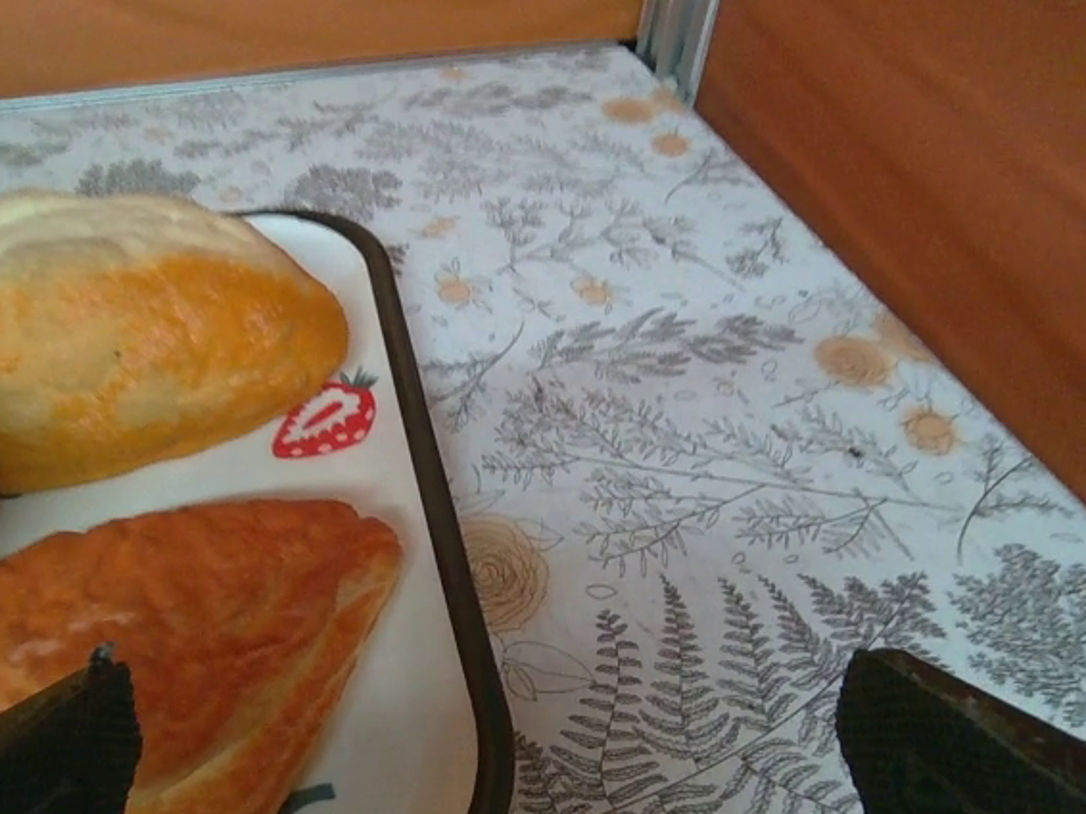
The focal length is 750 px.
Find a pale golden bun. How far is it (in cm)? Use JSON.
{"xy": [85, 340], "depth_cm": 20.4}
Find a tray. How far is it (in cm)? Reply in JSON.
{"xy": [398, 807], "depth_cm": 17.6}
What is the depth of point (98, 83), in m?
0.429
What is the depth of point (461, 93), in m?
0.415
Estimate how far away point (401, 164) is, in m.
0.366
